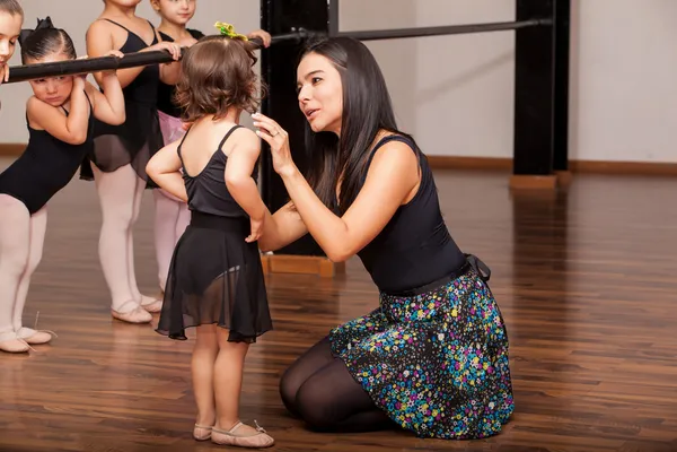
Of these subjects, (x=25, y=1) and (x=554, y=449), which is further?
(x=25, y=1)

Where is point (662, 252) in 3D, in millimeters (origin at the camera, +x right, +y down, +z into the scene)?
(1404, 115, 5375)

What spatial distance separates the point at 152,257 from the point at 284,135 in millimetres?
2780

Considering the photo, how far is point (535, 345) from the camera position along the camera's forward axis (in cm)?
386

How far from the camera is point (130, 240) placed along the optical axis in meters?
4.37

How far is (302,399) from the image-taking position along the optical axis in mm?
2977

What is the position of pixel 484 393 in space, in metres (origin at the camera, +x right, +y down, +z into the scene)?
(0.35, 0.40, 3.00)

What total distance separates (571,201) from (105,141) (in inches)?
137

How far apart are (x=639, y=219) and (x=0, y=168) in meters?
4.41

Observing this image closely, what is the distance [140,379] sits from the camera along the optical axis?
349 cm

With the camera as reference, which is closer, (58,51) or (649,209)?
(58,51)

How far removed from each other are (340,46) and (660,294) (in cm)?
211

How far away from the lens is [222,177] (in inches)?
112

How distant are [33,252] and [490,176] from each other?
4.78 m

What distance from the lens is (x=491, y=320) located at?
306 centimetres

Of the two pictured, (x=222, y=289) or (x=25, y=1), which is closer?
(x=222, y=289)

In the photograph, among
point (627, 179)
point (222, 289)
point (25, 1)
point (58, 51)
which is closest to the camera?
point (222, 289)

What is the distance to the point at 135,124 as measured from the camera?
434cm

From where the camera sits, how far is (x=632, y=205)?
680 centimetres

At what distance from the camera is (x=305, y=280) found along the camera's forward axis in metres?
4.91

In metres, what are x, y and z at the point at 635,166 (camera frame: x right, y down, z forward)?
(1.98, -0.39, 8.27)

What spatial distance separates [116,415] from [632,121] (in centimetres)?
582

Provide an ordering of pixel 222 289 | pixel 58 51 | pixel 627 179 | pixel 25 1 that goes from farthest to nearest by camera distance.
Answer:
pixel 25 1, pixel 627 179, pixel 58 51, pixel 222 289
